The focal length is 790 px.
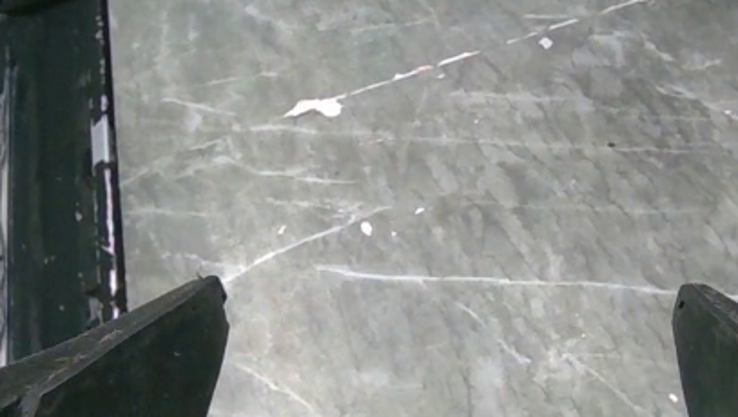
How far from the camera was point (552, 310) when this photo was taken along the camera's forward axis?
36.6 centimetres

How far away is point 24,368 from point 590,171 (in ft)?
1.064

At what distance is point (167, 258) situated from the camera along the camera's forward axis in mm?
440

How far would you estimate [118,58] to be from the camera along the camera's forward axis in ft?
1.676

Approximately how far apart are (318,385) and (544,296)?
0.383ft

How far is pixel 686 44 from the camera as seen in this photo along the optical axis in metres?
0.403

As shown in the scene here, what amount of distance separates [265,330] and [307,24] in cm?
18.8

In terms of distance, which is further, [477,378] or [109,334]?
[477,378]

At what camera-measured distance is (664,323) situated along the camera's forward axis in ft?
1.140

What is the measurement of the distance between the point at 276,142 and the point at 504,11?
0.490 feet

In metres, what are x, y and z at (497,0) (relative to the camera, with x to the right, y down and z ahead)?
(0.075, -0.120, 0.449)

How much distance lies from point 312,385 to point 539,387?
0.109 meters

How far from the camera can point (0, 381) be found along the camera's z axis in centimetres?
10.2

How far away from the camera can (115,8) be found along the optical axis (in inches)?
20.95

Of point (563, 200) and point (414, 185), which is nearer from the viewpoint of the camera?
point (563, 200)

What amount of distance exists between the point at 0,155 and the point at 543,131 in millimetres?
321

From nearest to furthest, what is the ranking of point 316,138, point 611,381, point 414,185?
point 611,381 < point 414,185 < point 316,138

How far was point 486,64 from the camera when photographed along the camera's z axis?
0.433 metres

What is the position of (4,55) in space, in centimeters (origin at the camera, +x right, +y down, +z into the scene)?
(-22.9, -9.8, 53.4)

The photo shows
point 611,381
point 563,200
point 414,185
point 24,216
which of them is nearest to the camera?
point 611,381

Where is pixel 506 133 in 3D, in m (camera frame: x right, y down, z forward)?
(0.074, -0.040, 0.412)

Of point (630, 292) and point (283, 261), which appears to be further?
point (283, 261)

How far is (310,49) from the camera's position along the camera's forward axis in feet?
1.547
